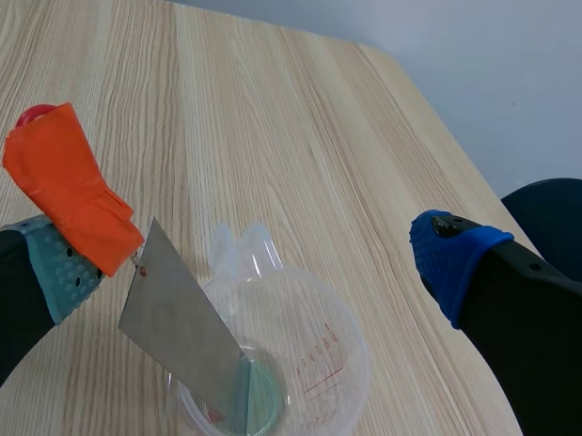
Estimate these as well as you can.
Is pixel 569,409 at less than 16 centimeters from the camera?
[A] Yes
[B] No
[A] Yes
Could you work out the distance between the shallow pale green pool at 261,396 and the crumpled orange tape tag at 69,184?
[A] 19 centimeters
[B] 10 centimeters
[A] 19 centimeters
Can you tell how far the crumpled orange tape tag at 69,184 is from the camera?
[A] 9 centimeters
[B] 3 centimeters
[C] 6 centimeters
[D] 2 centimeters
[A] 9 centimeters
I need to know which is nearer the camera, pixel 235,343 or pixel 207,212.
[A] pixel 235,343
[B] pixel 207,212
[A] pixel 235,343
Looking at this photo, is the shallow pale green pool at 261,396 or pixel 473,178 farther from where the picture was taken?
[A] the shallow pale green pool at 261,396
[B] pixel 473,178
[B] pixel 473,178
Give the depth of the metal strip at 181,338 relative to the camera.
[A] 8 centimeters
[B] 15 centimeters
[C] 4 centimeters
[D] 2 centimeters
[B] 15 centimeters
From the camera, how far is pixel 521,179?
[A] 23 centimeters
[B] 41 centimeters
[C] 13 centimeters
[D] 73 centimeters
[D] 73 centimeters
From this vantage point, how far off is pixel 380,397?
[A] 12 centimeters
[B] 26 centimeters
[B] 26 centimeters
